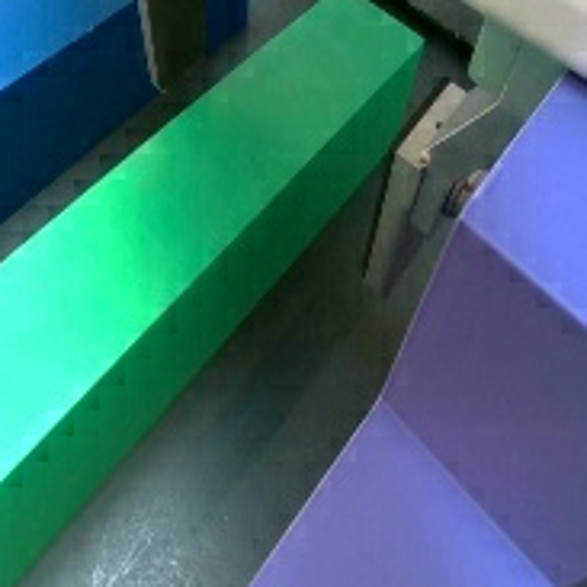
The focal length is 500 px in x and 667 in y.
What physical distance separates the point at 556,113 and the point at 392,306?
0.110 metres

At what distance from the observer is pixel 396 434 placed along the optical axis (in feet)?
0.260

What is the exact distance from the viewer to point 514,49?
0.295 ft

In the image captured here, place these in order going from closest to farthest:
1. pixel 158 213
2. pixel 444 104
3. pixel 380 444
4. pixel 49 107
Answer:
pixel 380 444, pixel 444 104, pixel 158 213, pixel 49 107

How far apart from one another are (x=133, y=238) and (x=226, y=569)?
0.069 metres

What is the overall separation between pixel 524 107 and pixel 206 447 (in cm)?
10.2

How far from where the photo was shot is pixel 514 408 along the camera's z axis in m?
0.063

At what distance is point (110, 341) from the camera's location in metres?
0.114

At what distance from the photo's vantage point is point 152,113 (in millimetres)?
199

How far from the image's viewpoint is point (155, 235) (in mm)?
129

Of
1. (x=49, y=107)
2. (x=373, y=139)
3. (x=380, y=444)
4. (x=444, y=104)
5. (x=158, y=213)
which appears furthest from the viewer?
(x=373, y=139)

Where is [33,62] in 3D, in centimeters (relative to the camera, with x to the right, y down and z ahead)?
(-8.4, -5.6, 15.1)

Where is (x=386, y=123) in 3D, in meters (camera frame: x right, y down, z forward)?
(0.034, -0.047, 0.187)

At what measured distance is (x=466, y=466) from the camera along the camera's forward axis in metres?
0.074

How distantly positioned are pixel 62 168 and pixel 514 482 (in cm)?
16.9

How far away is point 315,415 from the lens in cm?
15.3

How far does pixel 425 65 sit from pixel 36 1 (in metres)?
0.165

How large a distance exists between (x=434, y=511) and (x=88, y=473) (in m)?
0.091

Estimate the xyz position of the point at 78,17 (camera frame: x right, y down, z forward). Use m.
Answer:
(-0.075, -0.072, 0.164)

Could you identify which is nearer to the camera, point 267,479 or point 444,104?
point 444,104

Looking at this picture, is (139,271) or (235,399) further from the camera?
(235,399)

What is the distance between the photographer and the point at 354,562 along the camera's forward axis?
7.1 cm

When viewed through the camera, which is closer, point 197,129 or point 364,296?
point 197,129
